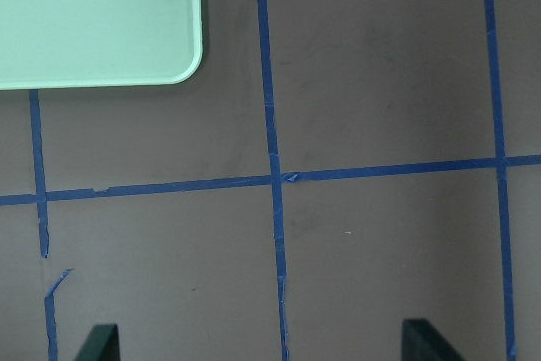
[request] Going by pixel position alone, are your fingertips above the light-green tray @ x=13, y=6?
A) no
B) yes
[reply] A) no
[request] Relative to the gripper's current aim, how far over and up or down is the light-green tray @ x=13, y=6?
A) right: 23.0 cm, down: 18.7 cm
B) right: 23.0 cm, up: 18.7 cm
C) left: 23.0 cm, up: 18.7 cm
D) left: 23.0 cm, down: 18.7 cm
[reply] C) left: 23.0 cm, up: 18.7 cm
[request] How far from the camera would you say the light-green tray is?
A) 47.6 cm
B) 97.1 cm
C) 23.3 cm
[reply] A) 47.6 cm
